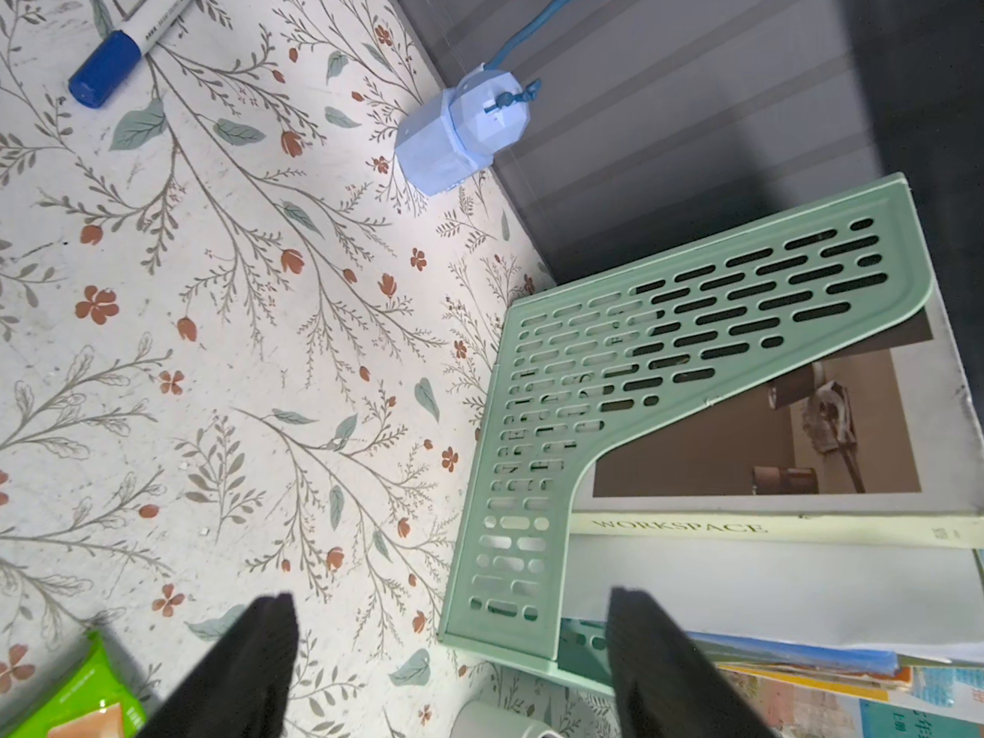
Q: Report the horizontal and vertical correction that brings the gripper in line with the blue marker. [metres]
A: Roughly 0.155 metres to the left and 0.095 metres up.
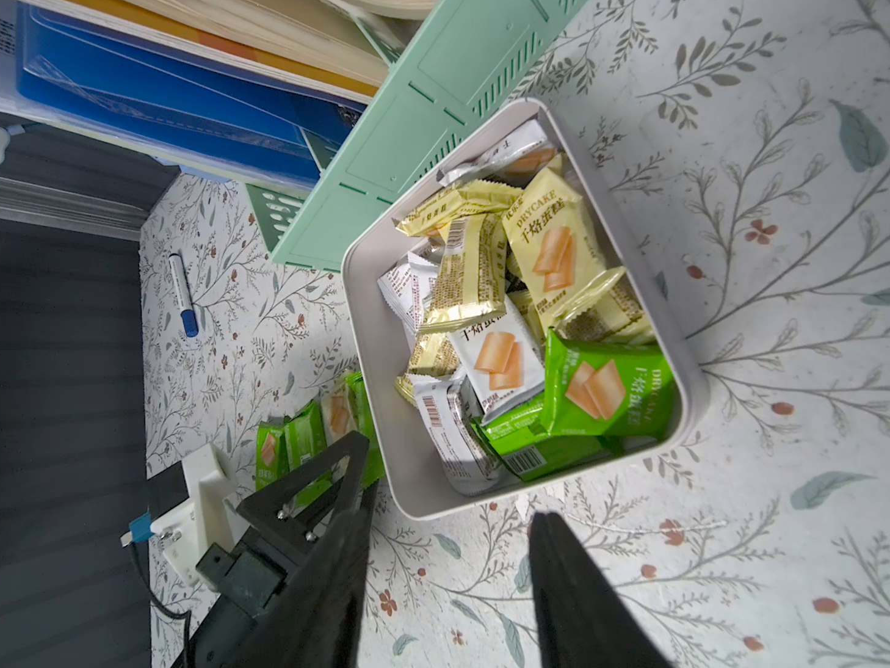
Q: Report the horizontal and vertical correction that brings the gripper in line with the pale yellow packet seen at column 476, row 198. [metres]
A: Roughly 0.012 metres to the right and 0.029 metres up.
